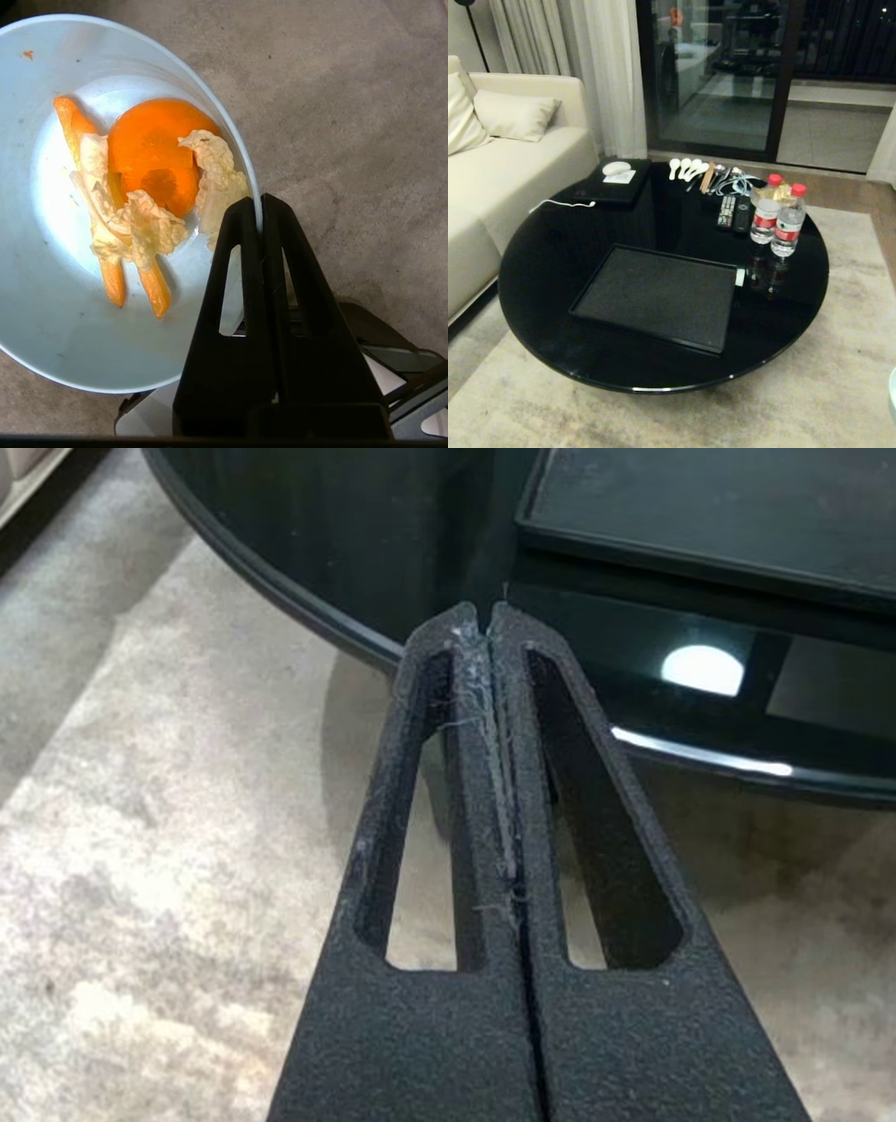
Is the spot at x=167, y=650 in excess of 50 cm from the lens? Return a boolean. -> true
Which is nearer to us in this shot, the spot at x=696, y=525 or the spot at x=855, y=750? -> the spot at x=855, y=750
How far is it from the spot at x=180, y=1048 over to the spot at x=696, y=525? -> 56.2 cm
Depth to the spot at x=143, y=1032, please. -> 86.1 cm
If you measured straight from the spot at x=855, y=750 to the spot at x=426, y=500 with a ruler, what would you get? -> 27.2 cm
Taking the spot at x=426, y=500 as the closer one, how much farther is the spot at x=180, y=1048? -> 24.8 cm
